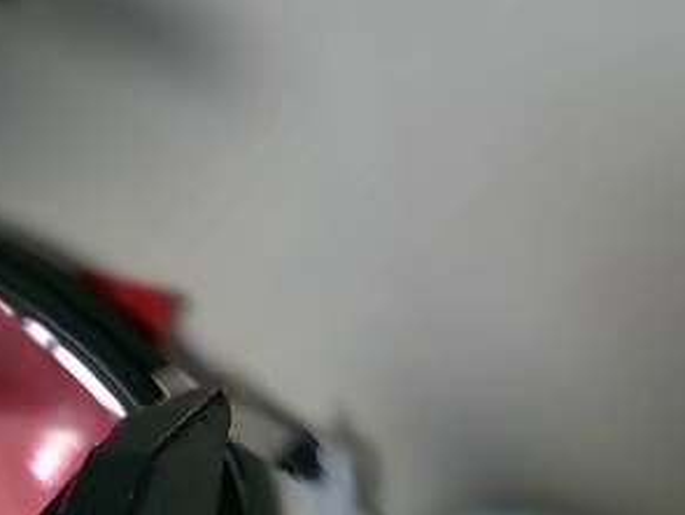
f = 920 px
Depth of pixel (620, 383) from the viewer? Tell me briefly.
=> 7.7in, roughly.
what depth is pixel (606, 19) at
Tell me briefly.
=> Roughly 8.5in.
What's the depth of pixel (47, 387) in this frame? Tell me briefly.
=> Pixel (47, 387) sits about 7.6in away.
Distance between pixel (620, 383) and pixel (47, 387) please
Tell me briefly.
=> I get 4.8in.
